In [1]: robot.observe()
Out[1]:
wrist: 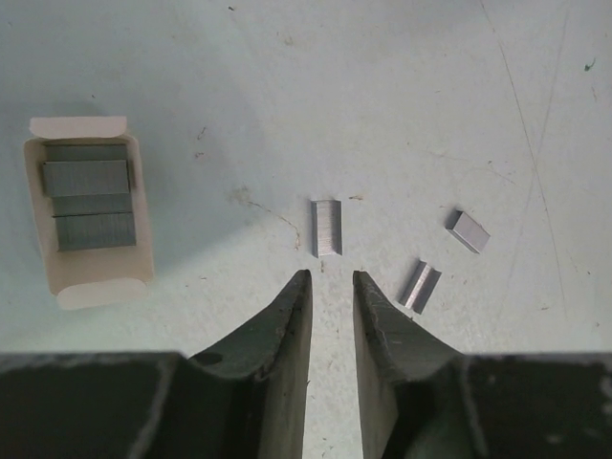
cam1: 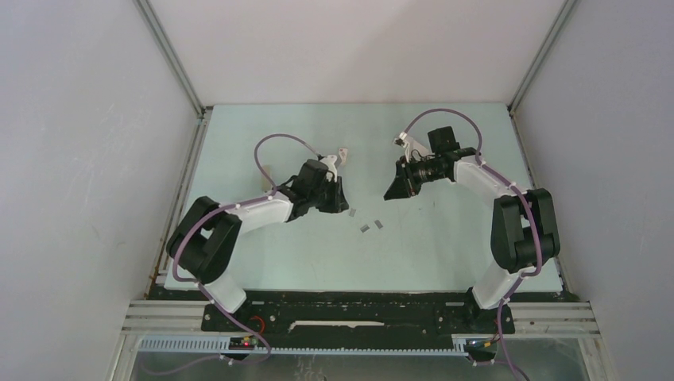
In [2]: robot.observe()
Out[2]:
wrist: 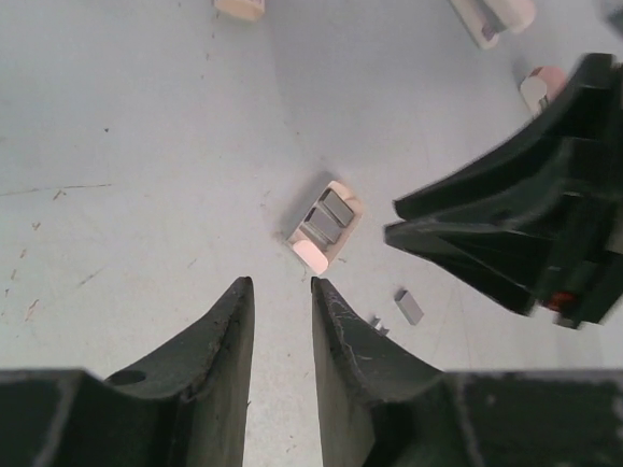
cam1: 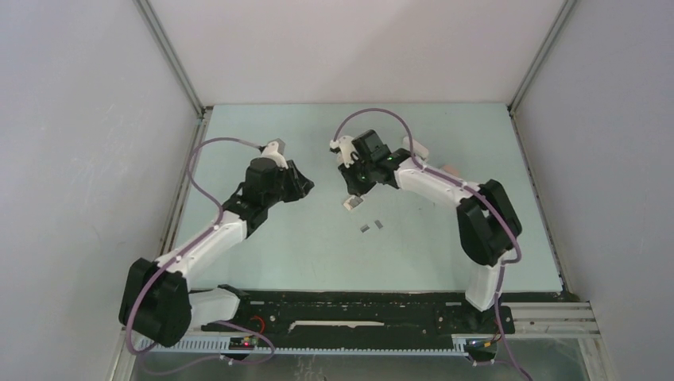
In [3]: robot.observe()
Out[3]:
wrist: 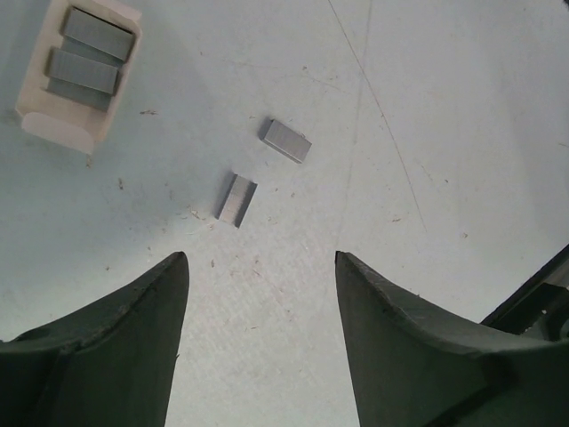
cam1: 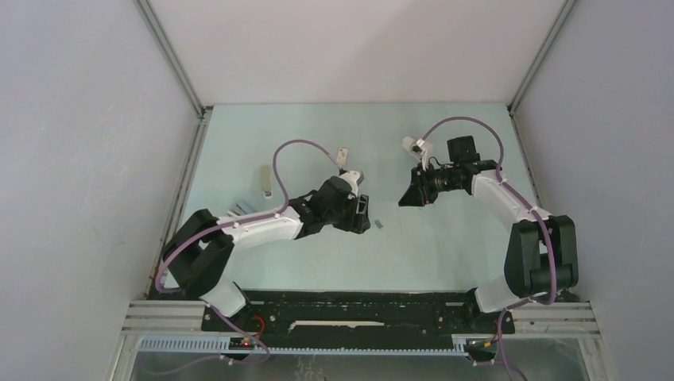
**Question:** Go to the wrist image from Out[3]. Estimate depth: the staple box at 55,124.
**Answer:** That's 15.3 cm.

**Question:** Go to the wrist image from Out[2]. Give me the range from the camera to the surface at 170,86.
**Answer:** About 27.9 cm.

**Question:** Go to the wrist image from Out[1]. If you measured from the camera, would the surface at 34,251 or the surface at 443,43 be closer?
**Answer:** That would be the surface at 34,251.

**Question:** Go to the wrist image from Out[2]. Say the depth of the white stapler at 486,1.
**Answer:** Looks like 41.9 cm.

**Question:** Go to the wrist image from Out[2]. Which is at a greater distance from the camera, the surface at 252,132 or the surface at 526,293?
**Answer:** I'd go with the surface at 252,132.

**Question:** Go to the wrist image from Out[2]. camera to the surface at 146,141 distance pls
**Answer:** The camera is 26.8 cm from the surface at 146,141.

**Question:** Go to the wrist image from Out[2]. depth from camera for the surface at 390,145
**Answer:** Roughly 38.0 cm.

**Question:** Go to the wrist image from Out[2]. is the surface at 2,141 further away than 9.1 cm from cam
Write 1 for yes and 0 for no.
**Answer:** 1

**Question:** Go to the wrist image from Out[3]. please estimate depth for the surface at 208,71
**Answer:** Looks like 19.3 cm.

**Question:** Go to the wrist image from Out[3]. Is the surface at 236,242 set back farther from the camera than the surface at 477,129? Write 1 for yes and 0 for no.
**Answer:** 0

